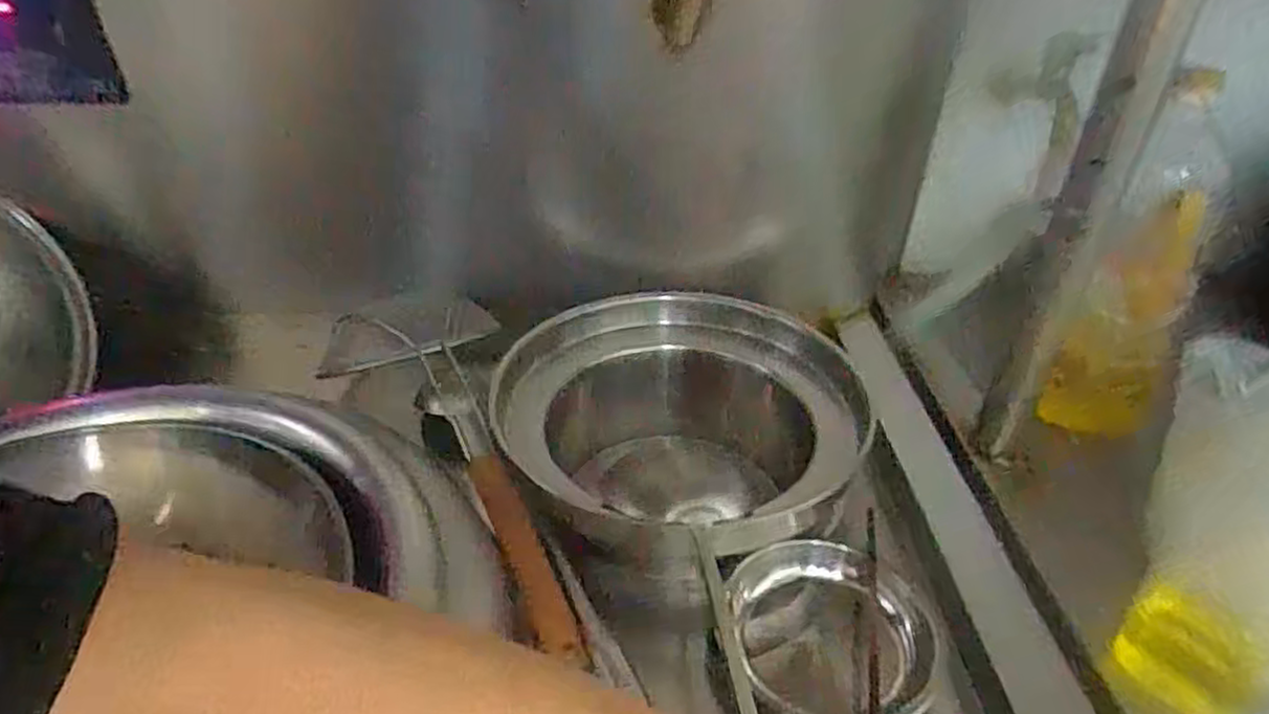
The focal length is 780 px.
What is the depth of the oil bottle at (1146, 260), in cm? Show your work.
Opposite edges: (1221, 69), (1061, 429)
Physical size ≈ 30.6 cm
Size in the image = √((1221 − 1061)² + (429 − 69)²) = 394 px
Depth = focal length × physical size / size in the image = 780 × 30.6 / 394 = 60.6 cm
